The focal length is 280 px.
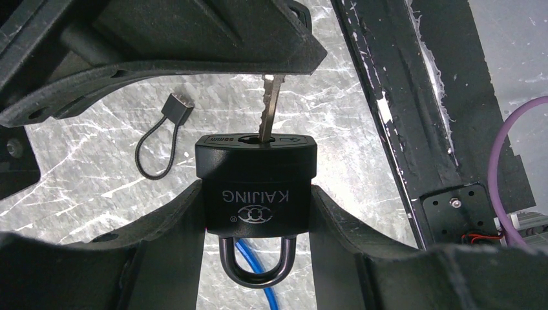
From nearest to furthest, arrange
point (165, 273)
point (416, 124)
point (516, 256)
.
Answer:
point (516, 256), point (165, 273), point (416, 124)

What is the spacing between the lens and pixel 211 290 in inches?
17.77

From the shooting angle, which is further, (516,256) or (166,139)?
(166,139)

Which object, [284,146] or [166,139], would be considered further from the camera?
[166,139]

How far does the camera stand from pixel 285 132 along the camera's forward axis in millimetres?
365

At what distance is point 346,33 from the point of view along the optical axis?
324mm

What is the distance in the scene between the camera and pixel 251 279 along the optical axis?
0.486 feet

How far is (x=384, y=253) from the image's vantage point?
61 mm

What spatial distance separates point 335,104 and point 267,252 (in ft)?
0.770

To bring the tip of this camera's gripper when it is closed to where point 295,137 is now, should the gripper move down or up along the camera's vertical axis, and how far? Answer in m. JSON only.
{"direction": "up", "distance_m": 0.028}

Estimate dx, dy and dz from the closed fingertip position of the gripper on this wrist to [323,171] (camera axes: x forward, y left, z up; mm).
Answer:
(218, -72, -2)

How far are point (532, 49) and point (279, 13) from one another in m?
0.324

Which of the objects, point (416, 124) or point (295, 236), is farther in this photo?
point (416, 124)

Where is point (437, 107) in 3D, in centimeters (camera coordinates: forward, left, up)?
(31.9, -18.9, 5.7)

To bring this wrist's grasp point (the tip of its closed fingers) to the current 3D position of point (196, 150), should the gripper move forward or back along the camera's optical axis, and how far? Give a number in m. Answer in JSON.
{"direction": "back", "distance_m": 0.020}

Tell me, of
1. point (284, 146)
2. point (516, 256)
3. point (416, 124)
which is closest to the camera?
point (516, 256)

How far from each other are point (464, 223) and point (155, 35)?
1.270 ft

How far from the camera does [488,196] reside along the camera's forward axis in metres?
0.328

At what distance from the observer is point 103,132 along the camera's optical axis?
1.392ft

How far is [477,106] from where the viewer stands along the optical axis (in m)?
0.309

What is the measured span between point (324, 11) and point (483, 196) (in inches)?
11.30

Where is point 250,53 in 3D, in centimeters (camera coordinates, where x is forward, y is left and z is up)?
(11.4, 0.9, 4.2)

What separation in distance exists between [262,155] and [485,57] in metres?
0.311

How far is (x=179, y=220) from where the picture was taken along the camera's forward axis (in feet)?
0.304

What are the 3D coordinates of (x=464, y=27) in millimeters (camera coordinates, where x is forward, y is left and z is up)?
(294, -204, 138)

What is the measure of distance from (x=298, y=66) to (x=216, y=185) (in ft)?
0.210

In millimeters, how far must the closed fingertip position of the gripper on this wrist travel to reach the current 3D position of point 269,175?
26
